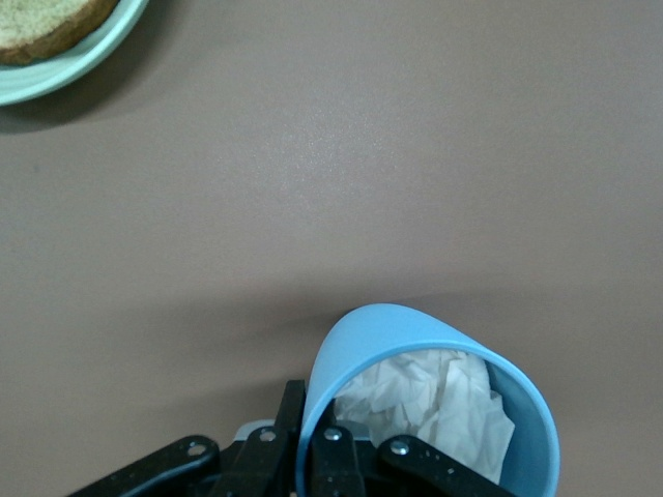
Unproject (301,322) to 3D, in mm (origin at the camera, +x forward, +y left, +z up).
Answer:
(220, 18, -38)

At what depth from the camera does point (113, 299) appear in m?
0.22

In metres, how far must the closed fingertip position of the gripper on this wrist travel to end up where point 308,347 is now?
0.06

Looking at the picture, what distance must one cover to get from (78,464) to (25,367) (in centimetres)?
6.1

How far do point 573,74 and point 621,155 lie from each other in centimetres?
5.2

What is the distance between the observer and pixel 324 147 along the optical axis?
0.21 m

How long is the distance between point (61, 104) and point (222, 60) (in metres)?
0.09

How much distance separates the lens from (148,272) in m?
0.22

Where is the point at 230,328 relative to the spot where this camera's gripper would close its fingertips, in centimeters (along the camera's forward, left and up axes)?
(5.5, 4.7, 2.1)

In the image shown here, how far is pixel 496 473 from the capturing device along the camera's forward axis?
135 millimetres

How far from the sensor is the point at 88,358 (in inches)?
8.57

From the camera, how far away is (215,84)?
0.21 meters

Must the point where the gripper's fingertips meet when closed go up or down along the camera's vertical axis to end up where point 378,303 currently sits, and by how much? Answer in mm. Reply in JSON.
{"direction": "up", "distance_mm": 34}

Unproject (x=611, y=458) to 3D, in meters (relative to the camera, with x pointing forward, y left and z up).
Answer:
(0.229, -0.159, -0.118)

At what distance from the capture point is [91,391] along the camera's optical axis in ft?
0.72

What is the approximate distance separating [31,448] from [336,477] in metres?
0.22

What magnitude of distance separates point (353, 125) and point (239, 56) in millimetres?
70

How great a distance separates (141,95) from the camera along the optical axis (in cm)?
21.0

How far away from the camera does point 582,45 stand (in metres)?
0.21

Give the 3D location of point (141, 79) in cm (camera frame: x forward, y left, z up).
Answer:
(21.0, 10.2, 9.2)

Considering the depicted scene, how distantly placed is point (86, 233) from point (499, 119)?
0.23 m

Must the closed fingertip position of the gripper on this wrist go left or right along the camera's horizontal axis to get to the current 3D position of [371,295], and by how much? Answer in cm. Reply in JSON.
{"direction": "right", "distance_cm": 3.0}
